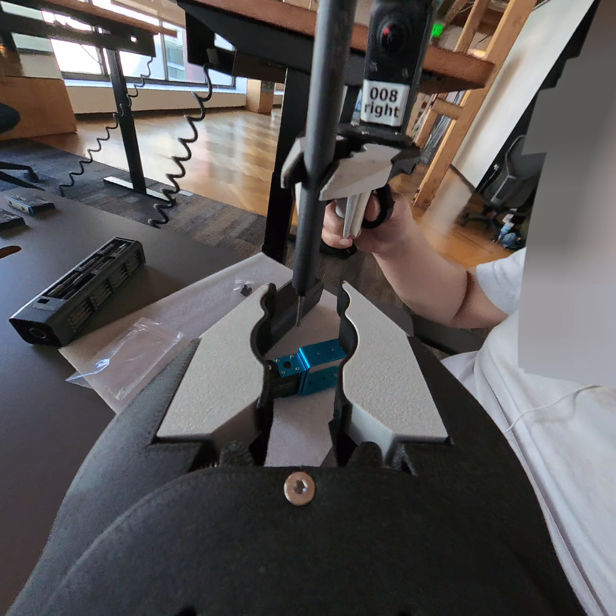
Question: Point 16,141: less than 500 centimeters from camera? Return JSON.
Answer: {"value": true}

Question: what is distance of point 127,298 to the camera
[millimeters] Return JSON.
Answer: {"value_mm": 338}

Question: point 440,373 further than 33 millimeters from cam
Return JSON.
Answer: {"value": true}

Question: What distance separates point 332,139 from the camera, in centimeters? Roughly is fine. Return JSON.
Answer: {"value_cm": 14}

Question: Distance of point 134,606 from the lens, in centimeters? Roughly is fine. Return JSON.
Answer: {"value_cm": 4}

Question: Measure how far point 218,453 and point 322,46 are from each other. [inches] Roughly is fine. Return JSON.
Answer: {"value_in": 6}

